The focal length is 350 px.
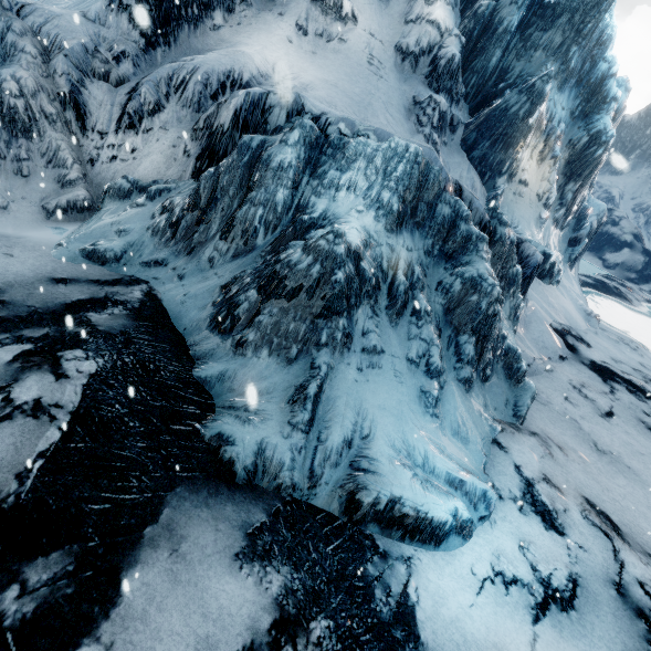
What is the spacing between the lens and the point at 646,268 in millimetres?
41621

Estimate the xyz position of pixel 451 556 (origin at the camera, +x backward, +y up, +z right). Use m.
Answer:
(-6.18, -3.99, 2.19)

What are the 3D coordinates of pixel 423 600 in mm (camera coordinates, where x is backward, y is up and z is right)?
(-5427, -4157, 1496)

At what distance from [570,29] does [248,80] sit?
60.5 feet

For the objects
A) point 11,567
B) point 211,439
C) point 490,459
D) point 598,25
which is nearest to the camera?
point 11,567

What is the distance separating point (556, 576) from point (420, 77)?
20.6 m

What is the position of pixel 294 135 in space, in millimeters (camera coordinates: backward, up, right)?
(-8802, 4796, -771)

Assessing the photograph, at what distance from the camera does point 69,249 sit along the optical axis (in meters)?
8.93

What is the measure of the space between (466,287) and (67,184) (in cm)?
1138

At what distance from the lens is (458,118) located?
18771 mm

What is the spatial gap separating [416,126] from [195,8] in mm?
10055

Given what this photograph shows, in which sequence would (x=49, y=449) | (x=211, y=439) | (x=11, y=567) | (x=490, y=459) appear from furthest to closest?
1. (x=490, y=459)
2. (x=211, y=439)
3. (x=49, y=449)
4. (x=11, y=567)

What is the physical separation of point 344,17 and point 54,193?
15.7 m

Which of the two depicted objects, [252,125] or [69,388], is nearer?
[69,388]

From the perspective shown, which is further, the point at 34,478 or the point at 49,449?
the point at 49,449

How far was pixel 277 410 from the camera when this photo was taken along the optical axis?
21.3 ft

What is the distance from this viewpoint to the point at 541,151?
19467 millimetres

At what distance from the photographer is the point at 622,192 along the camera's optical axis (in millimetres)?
73339

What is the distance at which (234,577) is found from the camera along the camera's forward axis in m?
4.49

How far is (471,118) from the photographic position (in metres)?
19.2

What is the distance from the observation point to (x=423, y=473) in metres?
6.74

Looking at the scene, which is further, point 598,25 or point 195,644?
point 598,25

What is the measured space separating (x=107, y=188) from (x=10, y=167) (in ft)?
7.43
